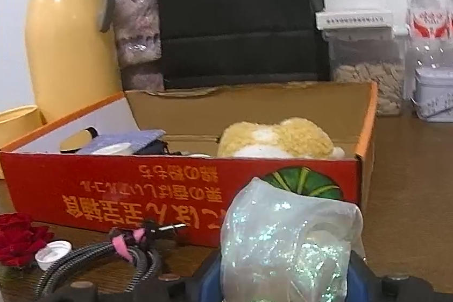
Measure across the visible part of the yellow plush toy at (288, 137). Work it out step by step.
True size ≈ 9.6 cm
Endpoints: (221, 137), (330, 138)
Size in pixels = √((330 - 221)² + (138 - 137)²) = 109 px
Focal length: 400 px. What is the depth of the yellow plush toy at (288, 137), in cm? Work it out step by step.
Distance = focal length · true size / size in pixels = 400 · 9.6 / 109 = 35.2 cm
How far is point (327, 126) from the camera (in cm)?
45.7
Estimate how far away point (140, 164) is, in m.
0.26
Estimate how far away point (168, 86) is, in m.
0.64
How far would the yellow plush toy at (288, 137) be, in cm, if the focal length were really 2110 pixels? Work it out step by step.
Distance = focal length · true size / size in pixels = 2110 · 9.6 / 109 = 185.8 cm
